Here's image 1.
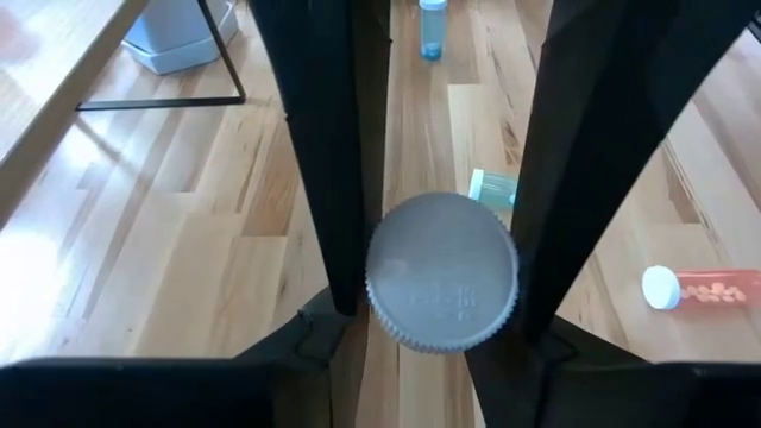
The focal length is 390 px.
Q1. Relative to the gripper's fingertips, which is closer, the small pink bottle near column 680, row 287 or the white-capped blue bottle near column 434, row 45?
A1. small pink bottle

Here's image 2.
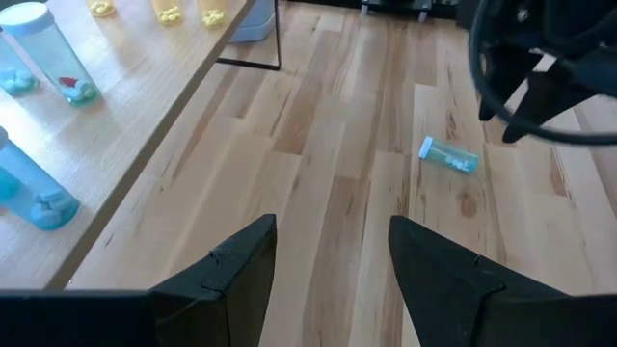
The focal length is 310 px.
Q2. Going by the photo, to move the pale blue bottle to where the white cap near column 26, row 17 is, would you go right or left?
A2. left

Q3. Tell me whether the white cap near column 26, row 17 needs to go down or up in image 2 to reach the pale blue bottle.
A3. down

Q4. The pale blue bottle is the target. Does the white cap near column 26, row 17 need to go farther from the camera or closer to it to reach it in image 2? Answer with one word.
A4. farther

